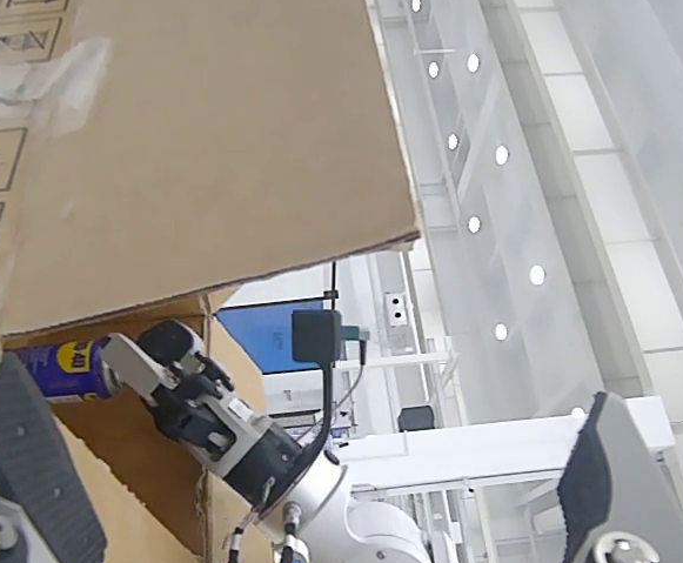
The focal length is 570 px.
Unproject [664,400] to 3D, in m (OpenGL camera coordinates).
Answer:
(3.734, -1.365, -6.445)

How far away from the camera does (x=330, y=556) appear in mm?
347

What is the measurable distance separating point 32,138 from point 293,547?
28.7 centimetres

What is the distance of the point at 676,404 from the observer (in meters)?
6.424

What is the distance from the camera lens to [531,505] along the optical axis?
7658 millimetres

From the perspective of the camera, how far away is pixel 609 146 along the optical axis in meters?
7.775

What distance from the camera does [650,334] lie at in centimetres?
676.2

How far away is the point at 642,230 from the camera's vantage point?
732.2cm

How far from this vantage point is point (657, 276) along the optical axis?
707.8cm

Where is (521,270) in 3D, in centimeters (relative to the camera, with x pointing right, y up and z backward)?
(256.1, 13.7, -823.3)

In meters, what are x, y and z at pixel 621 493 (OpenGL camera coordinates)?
(0.043, -0.033, -0.084)

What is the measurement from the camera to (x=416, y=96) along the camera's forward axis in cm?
1022.4

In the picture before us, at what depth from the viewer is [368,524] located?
36.1 centimetres
